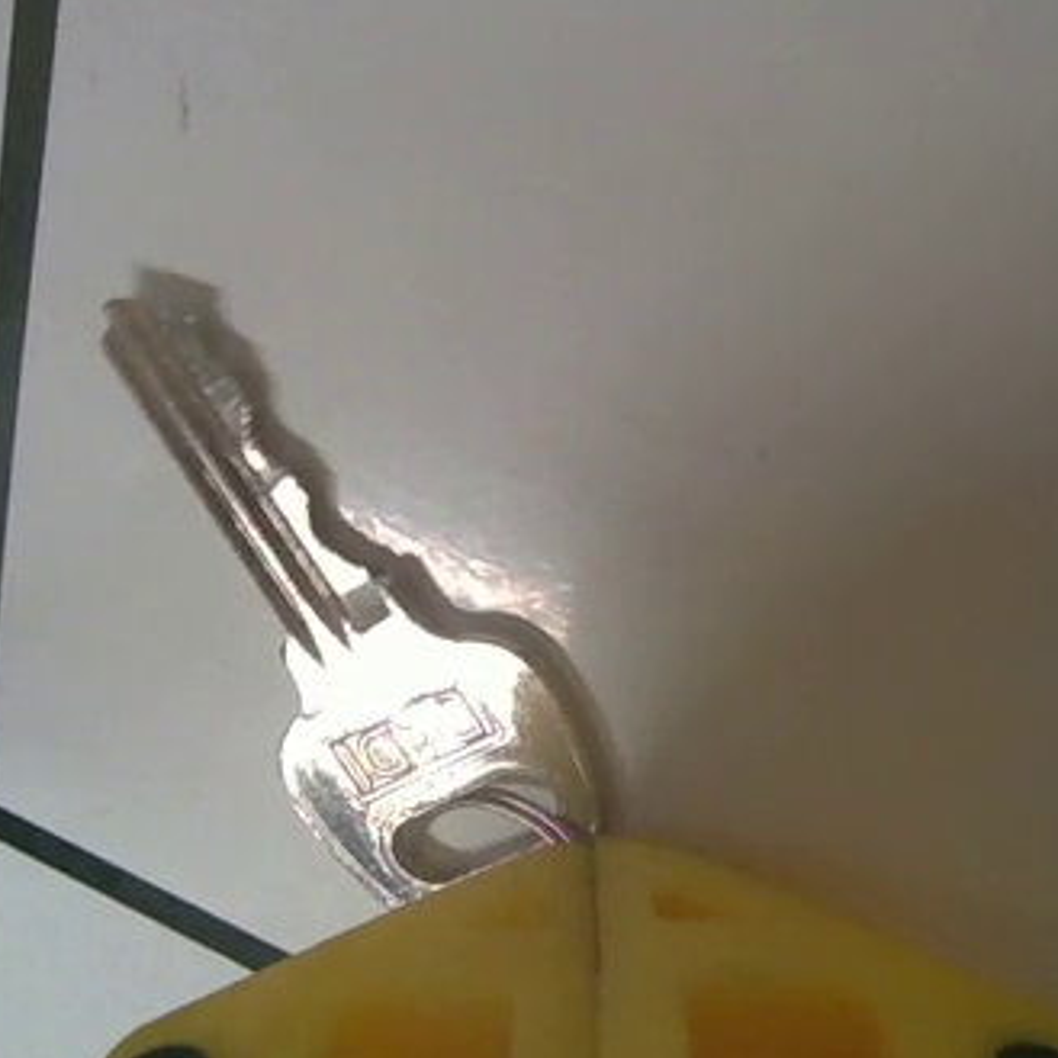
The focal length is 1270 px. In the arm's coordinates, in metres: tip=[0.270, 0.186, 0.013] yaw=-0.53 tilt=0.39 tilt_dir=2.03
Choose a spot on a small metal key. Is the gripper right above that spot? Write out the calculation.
Small metal key: pixel (435, 715)
Going straight down, the gripper lands at: (615, 875)
Gap right in the image ≈ -0.015 m
Gap up in the image ≈ 0.012 m
Image right, in the arm's axes = (cos(yaw), sin(yaw)) = (cos(-0.53), sin(-0.53)) = (0.863, -0.506)
Image up, in the arm's axes = (-sin(yaw), cos(yaw)) = (0.506, 0.863)
Move = gap right × image right + gap up × image up = -0.015 × (0.863, -0.506) + 0.012 × (0.506, 0.863) = (-0.007, 0.018) m
New position = tip + move = (0.270, 0.186) + (-0.007, 0.018) = (0.263, 0.204) m
Length of the move = √((-0.007)² + 0.018²) = 0.019 m
Lined up (within 0.02 m)? 0.019 < 0.02, so yes
